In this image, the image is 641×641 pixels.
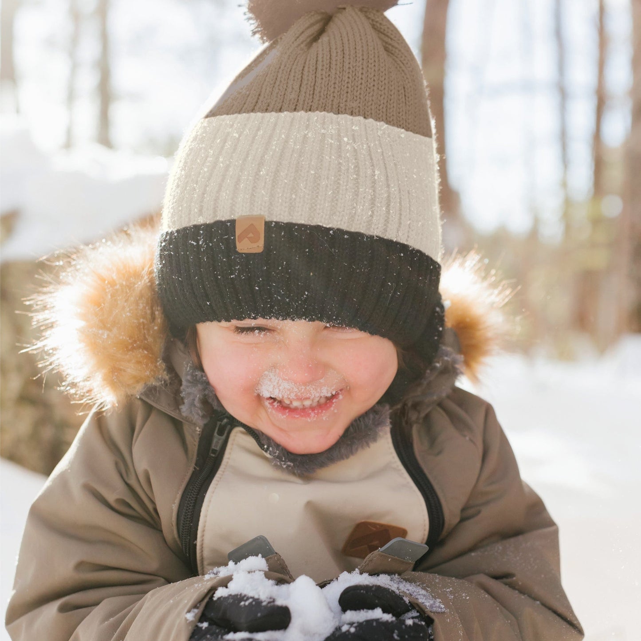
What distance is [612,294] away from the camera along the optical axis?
8.68 metres

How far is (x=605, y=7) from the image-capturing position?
10.6 meters

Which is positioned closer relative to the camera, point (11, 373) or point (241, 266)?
point (241, 266)

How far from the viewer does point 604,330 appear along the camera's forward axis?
8867 mm

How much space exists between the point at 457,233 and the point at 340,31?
11.6ft

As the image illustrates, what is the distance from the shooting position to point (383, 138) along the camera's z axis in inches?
49.8

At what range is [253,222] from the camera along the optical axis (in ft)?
3.80

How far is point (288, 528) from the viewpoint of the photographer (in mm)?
1259

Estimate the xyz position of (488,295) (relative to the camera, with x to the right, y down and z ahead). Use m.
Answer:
(0.45, -0.07, 1.68)

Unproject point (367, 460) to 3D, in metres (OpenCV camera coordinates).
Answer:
(0.10, 0.31, 1.38)

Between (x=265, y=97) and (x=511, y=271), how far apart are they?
10.9 metres

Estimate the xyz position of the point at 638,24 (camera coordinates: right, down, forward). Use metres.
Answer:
(3.56, -3.32, 7.00)

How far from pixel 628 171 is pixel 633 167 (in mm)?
96

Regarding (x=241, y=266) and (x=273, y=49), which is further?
(x=273, y=49)

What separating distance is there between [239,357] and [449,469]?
21.6 inches

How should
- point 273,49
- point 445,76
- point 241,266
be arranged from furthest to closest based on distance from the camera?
point 445,76
point 273,49
point 241,266

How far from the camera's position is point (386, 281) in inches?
47.7

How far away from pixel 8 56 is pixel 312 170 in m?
9.41

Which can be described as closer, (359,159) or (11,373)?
(359,159)

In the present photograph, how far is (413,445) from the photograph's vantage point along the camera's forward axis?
1.43 m

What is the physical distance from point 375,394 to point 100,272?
0.66m

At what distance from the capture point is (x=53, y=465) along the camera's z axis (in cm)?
241

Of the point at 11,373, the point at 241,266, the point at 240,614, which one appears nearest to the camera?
the point at 240,614
